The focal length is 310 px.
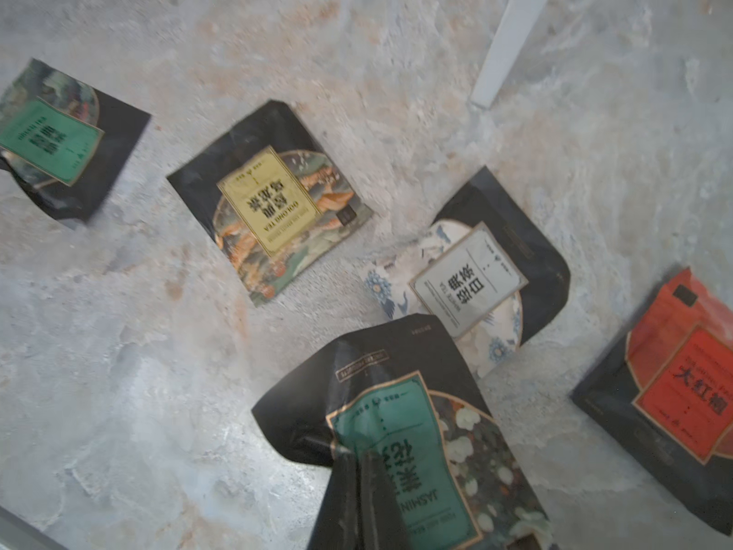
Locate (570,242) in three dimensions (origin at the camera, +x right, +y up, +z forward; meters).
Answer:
(0.109, 0.016, 0.170)

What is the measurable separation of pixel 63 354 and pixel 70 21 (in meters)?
0.21

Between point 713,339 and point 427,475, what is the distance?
162mm

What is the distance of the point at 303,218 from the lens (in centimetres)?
17.5

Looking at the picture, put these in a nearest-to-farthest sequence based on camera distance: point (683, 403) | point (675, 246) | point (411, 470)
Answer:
point (411, 470) → point (683, 403) → point (675, 246)

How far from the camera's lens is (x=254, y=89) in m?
0.19

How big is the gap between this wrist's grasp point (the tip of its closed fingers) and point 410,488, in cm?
1.7

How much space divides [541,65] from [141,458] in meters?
0.30

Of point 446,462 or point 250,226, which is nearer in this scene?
point 446,462

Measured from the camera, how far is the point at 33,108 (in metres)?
0.19

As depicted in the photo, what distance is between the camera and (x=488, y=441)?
10.0cm

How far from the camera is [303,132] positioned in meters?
0.18

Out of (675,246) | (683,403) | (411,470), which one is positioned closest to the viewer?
(411,470)

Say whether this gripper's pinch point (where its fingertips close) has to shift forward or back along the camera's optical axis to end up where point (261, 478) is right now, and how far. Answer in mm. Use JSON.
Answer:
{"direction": "forward", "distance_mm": 58}

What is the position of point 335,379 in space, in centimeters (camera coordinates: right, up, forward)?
(-1.1, -3.4, 10.4)

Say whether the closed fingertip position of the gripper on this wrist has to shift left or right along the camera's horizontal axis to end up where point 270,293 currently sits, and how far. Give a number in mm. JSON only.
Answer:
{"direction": "left", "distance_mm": 50}

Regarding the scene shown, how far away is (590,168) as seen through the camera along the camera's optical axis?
177 millimetres

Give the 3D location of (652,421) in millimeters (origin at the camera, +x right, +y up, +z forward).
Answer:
(135, -65, 147)

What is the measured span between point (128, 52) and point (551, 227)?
0.916 feet

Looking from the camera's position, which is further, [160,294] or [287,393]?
[160,294]

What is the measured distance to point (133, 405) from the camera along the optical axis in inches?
6.25

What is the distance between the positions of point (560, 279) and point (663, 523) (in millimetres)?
114

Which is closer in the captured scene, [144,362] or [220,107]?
[144,362]

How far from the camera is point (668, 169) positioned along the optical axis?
0.18 m

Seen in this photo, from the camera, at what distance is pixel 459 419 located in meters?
0.10

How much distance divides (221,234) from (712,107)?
0.28 metres

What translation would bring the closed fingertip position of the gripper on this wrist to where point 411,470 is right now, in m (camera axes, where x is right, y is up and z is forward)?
(0.017, -0.002, 0.002)
